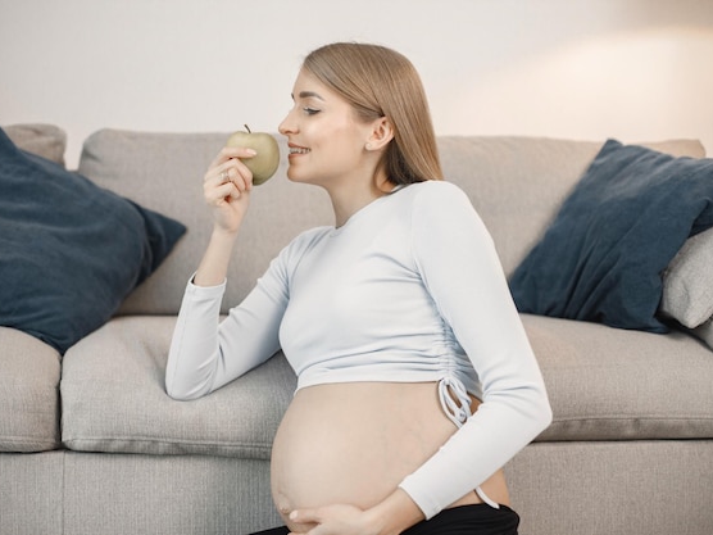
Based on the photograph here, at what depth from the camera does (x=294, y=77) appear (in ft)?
10.1

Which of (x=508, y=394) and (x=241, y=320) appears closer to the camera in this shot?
(x=508, y=394)

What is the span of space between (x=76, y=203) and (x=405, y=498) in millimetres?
1322

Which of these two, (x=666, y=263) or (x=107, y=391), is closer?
(x=107, y=391)

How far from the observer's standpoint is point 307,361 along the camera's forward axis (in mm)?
1498

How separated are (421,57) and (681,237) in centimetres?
138

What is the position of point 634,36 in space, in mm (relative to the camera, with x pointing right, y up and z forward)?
(982, 817, 3314)

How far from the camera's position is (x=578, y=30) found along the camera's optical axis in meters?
3.27

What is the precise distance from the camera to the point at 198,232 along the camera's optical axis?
2.43 m

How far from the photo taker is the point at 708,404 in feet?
6.21

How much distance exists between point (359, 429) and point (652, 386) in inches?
30.9

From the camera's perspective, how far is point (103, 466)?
5.50 feet

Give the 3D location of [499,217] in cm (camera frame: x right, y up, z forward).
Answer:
(38, 13, 251)

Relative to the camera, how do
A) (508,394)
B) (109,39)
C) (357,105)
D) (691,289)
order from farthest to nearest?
1. (109,39)
2. (691,289)
3. (357,105)
4. (508,394)

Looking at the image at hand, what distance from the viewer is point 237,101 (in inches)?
120

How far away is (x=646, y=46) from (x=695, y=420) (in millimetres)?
1851

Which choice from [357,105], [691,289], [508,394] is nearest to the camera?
[508,394]

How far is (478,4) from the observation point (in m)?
3.18

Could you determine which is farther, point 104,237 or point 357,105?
point 104,237

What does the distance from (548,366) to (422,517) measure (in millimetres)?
635

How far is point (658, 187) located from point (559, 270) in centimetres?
30

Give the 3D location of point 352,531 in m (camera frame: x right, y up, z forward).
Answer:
(-0.01, -0.36, 1.25)

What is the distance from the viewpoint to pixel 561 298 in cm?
225
